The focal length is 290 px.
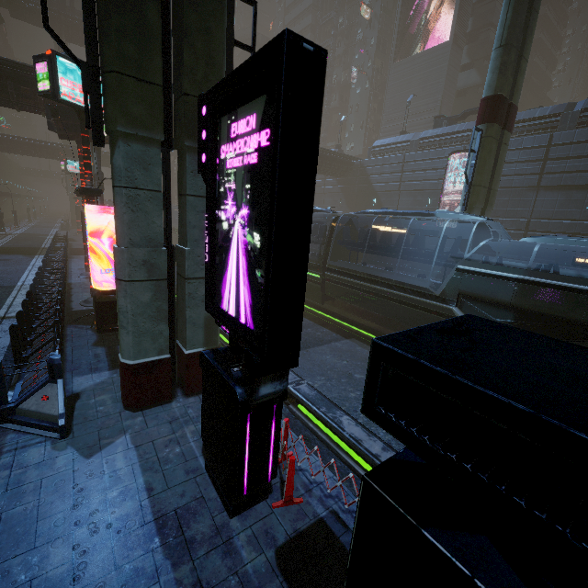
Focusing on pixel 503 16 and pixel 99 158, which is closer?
pixel 503 16

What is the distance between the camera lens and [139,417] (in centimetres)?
641

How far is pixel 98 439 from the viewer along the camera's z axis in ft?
18.8

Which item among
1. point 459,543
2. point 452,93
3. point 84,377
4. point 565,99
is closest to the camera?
point 459,543

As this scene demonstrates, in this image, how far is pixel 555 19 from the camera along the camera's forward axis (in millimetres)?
45594

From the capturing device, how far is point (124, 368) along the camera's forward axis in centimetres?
630

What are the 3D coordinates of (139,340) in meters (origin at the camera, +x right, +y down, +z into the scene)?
(-3.27, 0.98, 6.21)

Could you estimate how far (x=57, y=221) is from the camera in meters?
60.8

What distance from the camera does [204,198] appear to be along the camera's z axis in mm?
6336

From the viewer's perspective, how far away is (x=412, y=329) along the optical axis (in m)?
1.74

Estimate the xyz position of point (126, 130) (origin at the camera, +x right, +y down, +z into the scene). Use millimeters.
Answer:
(-2972, -2907, 5211)

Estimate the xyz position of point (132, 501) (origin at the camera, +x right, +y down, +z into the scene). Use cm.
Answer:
(-251, 323, 458)

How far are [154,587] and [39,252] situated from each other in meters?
30.2

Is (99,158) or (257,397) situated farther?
(99,158)

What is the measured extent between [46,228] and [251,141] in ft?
189

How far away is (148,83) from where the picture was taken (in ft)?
17.2

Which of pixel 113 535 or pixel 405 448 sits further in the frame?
pixel 113 535

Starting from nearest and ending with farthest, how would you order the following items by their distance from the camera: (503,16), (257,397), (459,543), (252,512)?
(459,543)
(257,397)
(252,512)
(503,16)

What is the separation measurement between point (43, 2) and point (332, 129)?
60710mm

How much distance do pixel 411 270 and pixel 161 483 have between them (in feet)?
42.7

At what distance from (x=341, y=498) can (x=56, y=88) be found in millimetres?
14943

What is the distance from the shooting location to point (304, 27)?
2157 inches

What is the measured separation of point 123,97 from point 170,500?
6736 mm
